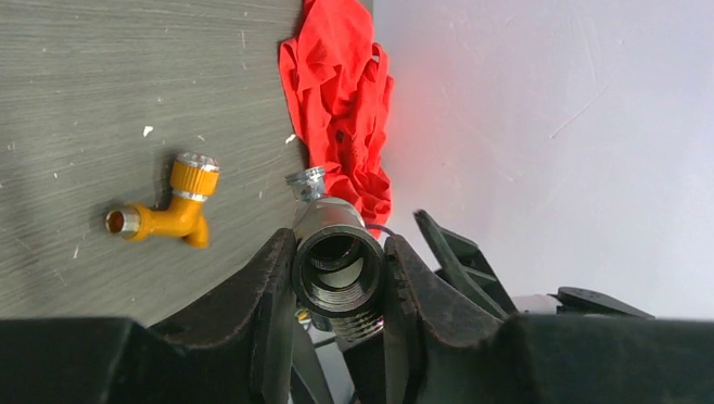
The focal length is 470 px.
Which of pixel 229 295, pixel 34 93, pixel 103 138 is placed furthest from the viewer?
pixel 103 138

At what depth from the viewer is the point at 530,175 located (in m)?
0.782

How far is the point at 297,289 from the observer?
0.409 feet

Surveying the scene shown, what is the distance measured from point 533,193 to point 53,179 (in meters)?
0.696

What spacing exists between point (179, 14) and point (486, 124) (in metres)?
0.546

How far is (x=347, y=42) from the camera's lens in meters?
0.641

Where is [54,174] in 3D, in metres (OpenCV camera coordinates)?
(-0.195, -0.018, 0.295)

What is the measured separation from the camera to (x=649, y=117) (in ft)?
2.285

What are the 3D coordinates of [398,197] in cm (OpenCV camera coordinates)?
(7.8, -1.0, 87.9)

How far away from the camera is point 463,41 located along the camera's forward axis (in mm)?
757

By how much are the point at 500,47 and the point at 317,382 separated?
0.646 m

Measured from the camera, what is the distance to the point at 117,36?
32.3cm

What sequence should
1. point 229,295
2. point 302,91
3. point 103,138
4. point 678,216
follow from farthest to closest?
point 678,216
point 302,91
point 103,138
point 229,295

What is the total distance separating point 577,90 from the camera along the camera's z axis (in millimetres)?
720

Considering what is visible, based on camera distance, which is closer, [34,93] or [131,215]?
[34,93]

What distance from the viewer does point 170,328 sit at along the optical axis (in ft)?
0.239

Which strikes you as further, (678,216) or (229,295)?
(678,216)

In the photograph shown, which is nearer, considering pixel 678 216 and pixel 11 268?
pixel 11 268

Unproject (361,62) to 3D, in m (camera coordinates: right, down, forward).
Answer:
(0.007, -0.200, 0.667)

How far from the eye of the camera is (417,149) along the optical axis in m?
0.840

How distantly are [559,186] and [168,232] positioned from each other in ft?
2.052

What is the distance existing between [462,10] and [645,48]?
26.8 cm

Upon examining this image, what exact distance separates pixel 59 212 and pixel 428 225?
24.3 cm
